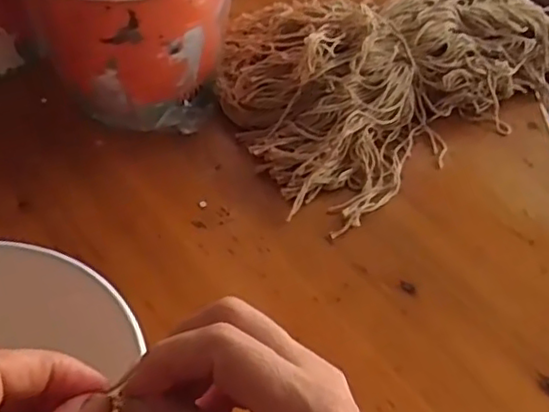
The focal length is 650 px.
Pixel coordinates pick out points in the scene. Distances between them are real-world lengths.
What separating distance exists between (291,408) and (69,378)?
0.075m

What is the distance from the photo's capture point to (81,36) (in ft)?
1.595

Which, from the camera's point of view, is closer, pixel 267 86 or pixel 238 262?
pixel 238 262

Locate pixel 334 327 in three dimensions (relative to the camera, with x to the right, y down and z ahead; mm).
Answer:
(41, 83, 438)

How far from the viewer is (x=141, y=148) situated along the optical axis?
541 millimetres

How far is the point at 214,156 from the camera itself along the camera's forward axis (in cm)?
53.7

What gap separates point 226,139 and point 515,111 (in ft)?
0.885

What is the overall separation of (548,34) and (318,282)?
1.156 feet

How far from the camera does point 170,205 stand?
507 millimetres

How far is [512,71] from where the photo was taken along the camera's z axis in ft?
1.959

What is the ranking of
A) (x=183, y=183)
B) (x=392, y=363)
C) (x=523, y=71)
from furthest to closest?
(x=523, y=71), (x=183, y=183), (x=392, y=363)

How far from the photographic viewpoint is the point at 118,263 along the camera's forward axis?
0.471 meters

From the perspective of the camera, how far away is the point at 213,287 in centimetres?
45.5

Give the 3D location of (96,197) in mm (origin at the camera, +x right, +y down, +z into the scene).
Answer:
(-138, -6, 510)

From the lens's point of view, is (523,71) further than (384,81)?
Yes

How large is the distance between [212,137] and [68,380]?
0.351 meters

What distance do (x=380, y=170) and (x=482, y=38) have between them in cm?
17.2

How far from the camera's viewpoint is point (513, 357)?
0.425 meters

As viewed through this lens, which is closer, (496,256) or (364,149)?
(496,256)

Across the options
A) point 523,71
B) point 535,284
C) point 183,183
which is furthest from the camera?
point 523,71

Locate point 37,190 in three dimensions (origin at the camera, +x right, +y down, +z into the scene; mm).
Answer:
(-185, -12, 516)

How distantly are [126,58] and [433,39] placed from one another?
0.266 m

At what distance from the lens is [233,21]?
65.6 centimetres
